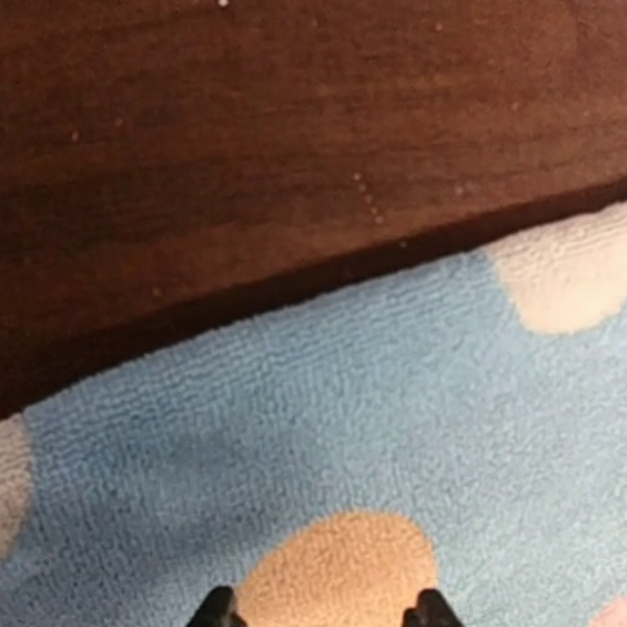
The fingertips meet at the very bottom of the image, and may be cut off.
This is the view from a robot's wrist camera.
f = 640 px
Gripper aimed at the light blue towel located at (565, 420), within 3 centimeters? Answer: No.
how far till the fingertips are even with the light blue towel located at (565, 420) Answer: About 0.050 meters, forward only.
